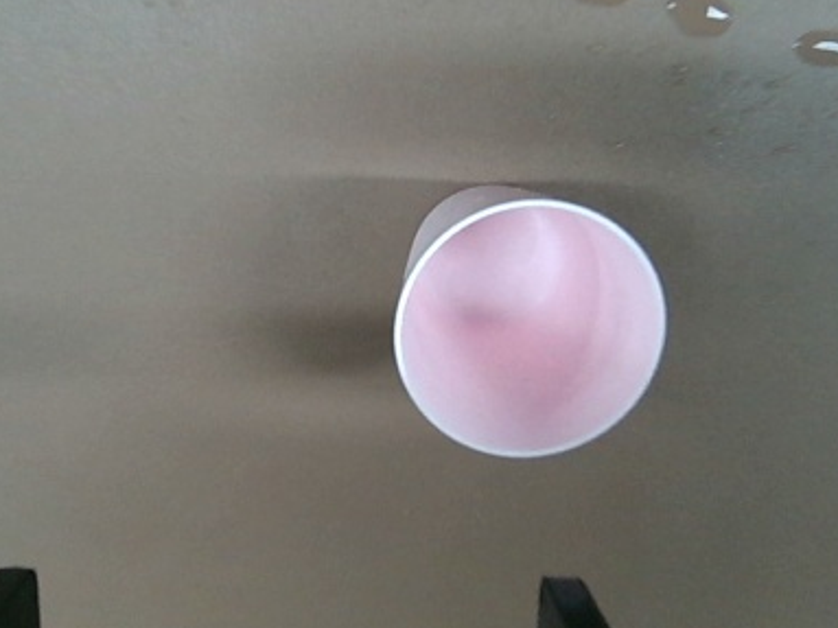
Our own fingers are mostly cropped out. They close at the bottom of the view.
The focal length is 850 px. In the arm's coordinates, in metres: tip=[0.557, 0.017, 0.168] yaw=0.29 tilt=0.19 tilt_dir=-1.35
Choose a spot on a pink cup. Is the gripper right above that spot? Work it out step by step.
Pink cup: at (530, 324)
Spot straight below the gripper: (322, 341)
Error right in the picture ≈ 0.079 m
Error up in the picture ≈ 0.009 m
Picture right, in the arm's axes = (cos(yaw), sin(yaw)) = (cos(0.29), sin(0.29)) = (0.958, 0.286)
Picture up, in the arm's axes = (-sin(yaw), cos(yaw)) = (-0.286, 0.958)
Move = error right · picture right + error up · picture up = 0.079 · (0.958, 0.286) + 0.009 · (-0.286, 0.958) = (0.073, 0.031) m
Goal = tip + move = (0.557, 0.017) + (0.073, 0.031) = (0.630, 0.048) m
Distance to move = √(0.073² + 0.031²) = 0.079 m
Lined up (within 0.02 m)? 0.079 ≥ 0.02, so no
